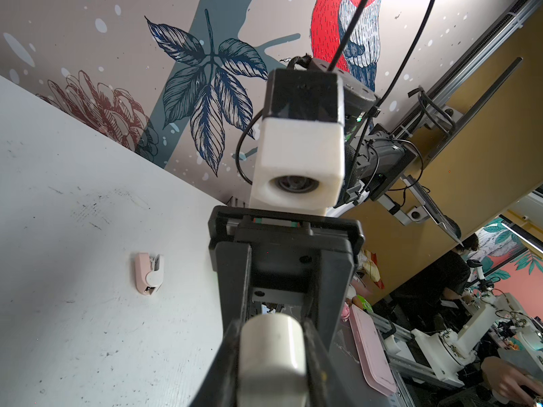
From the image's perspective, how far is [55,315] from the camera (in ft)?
0.918

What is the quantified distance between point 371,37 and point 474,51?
0.909 ft

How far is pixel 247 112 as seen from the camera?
0.602 m

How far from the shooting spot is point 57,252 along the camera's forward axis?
0.325 m

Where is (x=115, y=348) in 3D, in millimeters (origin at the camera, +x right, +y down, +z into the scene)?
(-200, 174, 296)

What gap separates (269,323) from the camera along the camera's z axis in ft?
0.245

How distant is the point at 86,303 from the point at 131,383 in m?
0.115

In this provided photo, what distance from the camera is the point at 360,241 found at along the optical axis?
147 mm

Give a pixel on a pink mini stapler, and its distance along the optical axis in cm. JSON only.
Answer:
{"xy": [148, 273], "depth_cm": 36.4}

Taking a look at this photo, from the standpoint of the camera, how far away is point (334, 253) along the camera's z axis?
0.132 m

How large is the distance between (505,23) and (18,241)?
1.027 meters

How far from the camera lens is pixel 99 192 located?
0.436 meters

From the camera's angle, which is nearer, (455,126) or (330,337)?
(330,337)

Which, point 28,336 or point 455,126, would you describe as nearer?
point 28,336

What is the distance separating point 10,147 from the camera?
379mm

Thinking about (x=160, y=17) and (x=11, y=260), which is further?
(x=160, y=17)

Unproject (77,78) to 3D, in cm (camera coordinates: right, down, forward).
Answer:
(-45.9, -27.7, 53.3)

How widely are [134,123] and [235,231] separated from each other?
0.600 meters
